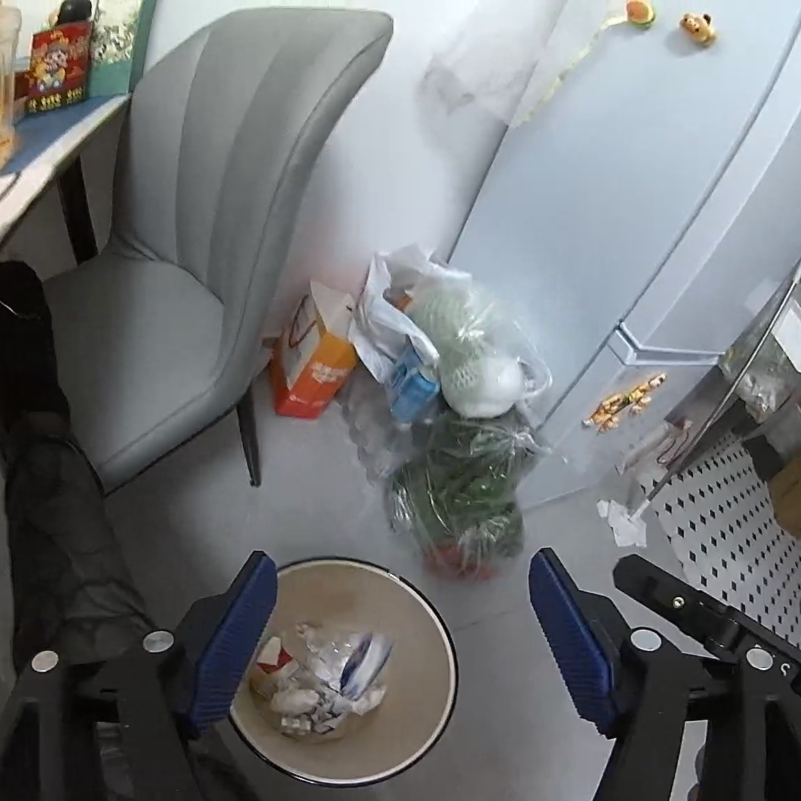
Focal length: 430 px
Tell me the actual length of the orange box. Give it in m.
=> 0.327
The white fridge is how far from the camera? Give it in m.
=> 0.538
Distance of the round beige trash bin at (349, 595) relative to the white fridge at (635, 224)? Give it in m.
=> 0.685
The round beige trash bin or the orange box: which one is nearer the camera?
=> round beige trash bin
